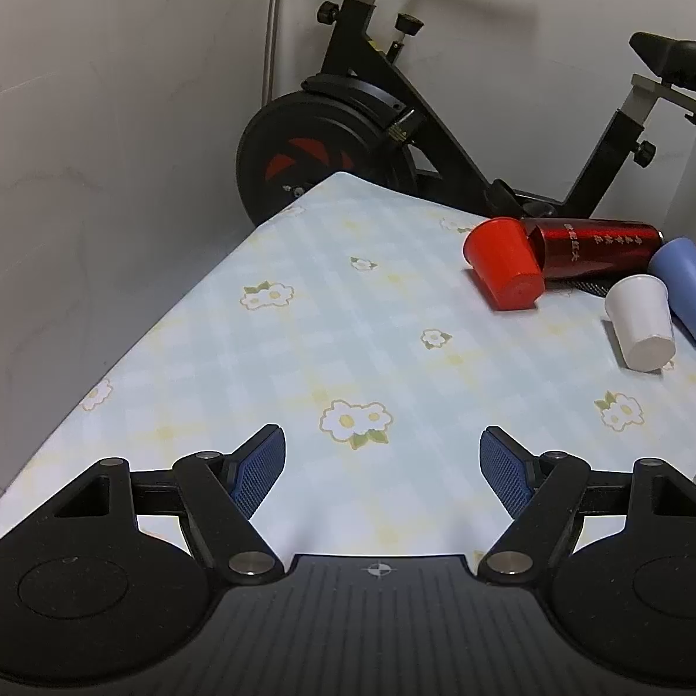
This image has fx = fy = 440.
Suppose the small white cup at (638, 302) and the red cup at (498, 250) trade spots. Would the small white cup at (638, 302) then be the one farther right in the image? No.
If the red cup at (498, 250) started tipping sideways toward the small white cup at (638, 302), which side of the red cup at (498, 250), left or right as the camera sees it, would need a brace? Right.
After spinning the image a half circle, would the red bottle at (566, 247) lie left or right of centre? Left.
